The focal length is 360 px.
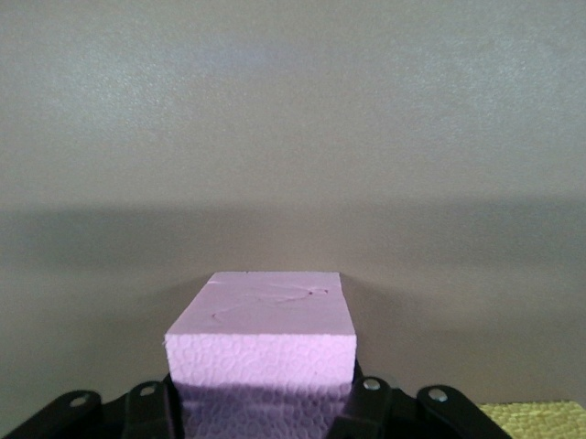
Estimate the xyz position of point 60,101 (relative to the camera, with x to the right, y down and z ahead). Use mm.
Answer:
(-106, -54, 158)

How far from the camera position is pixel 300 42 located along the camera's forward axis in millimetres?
149

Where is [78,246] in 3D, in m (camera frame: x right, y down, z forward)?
(-0.106, 0.012, 0.172)

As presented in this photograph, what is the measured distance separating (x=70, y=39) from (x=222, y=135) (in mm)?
78

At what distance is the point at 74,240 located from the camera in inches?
6.75

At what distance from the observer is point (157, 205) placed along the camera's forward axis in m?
0.166

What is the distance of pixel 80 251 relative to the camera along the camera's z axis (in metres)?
0.173

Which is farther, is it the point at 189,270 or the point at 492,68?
the point at 189,270

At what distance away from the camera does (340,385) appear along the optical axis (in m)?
0.113

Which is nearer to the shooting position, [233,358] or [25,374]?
[233,358]

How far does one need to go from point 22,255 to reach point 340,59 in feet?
0.585

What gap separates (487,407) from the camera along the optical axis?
174mm

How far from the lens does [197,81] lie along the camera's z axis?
0.154m

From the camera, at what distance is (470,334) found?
171mm

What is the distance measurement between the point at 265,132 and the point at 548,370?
178 mm

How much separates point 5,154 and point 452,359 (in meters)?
0.235

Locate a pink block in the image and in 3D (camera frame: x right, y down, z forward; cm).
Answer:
(260, 319), at (-1.2, 3.4, 12.2)
